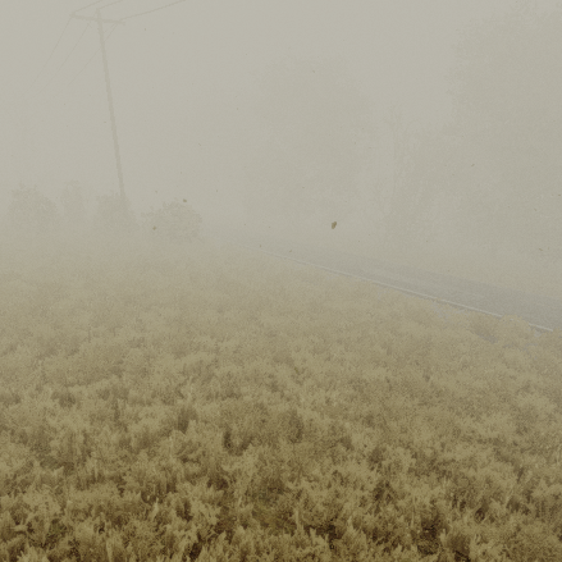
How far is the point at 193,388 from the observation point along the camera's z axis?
6.77 metres

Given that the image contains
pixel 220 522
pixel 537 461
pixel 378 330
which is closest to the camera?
pixel 220 522

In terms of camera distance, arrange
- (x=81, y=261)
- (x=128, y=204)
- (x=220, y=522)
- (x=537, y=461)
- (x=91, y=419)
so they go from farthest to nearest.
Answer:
1. (x=128, y=204)
2. (x=81, y=261)
3. (x=537, y=461)
4. (x=91, y=419)
5. (x=220, y=522)

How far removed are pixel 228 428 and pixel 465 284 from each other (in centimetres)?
1772

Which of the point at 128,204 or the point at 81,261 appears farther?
the point at 128,204

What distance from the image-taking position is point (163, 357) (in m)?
7.69

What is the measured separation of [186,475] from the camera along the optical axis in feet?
16.3

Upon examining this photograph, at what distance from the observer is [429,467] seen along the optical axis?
603 cm

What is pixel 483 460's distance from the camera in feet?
19.0

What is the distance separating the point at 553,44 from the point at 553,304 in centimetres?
2078

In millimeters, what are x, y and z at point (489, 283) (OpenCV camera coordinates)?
(10872, 271, 23200)

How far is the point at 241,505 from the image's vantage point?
4.83 metres

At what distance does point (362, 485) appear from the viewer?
524 centimetres

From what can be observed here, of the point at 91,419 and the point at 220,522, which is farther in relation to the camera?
the point at 91,419

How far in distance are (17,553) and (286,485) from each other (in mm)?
2987

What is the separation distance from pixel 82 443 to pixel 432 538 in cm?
450

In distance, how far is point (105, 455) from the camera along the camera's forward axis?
4654 millimetres

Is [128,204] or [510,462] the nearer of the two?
[510,462]

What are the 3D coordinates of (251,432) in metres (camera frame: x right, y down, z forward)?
(-0.48, 2.37, 6.20)

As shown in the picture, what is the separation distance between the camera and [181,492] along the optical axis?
4.44m

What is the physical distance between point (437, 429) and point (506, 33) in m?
34.4

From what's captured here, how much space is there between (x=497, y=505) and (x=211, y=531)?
11.8 ft
